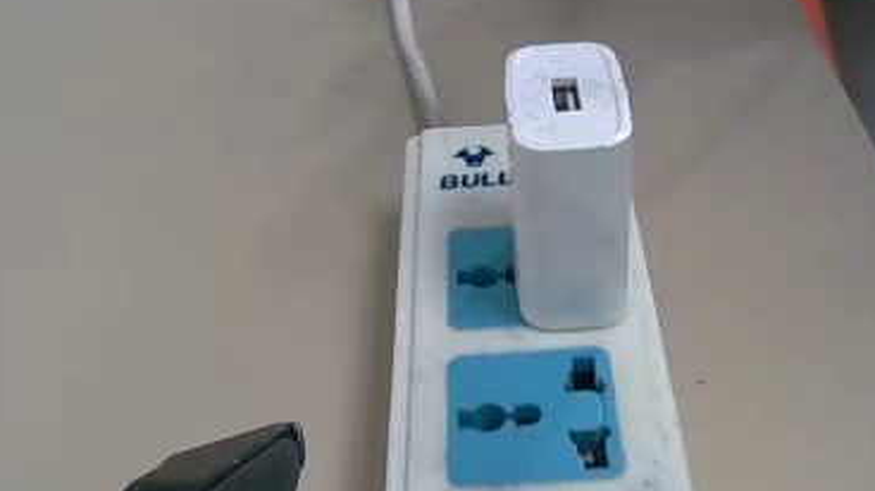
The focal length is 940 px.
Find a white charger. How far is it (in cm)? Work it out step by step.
Position in the image: (568, 182)
Endpoints: (566, 43), (575, 326)
Apparent size = √((575 − 566)² + (326 − 43)²) = 283 px
Physical size ≈ 5.6 cm
Depth = focal length × physical size ÷ apparent size = 940 × 5.6 ÷ 283 = 18.6 cm
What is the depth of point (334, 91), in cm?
32.0
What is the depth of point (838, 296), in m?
0.246
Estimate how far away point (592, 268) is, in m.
0.186
